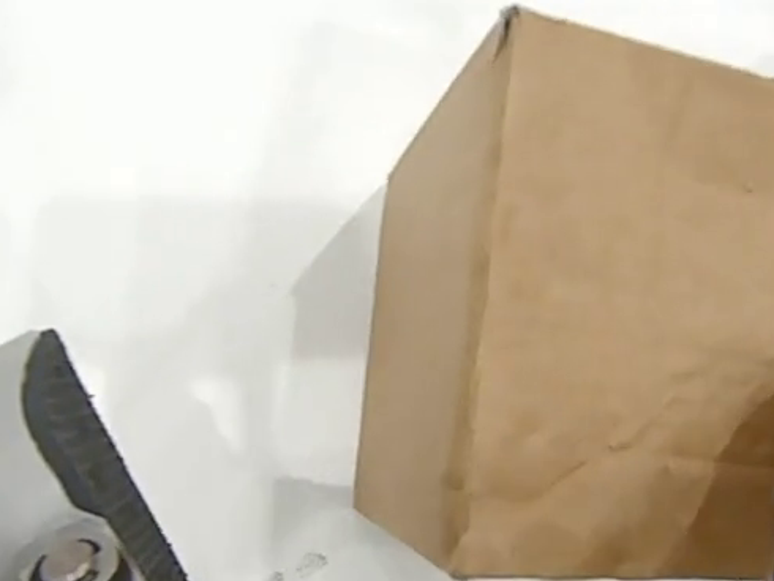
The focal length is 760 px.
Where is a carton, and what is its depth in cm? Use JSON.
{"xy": [640, 254], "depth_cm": 11.3}
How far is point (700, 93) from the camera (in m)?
0.117
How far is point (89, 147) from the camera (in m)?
0.164
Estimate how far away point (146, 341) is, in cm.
16.4
